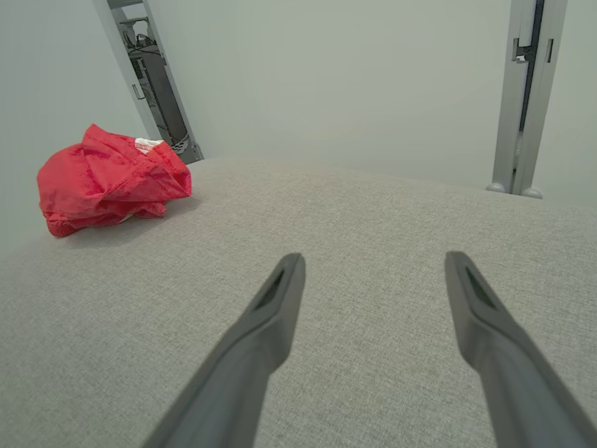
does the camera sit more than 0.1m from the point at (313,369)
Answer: Yes.
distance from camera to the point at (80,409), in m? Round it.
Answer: Roughly 0.27m from the viewpoint.
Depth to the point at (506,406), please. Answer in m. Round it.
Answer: I'd say 0.06m.
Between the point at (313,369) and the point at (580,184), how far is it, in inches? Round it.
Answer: That's roughly 24in.
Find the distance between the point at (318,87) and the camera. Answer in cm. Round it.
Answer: It's about 84cm away.
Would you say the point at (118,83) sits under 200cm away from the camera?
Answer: Yes.
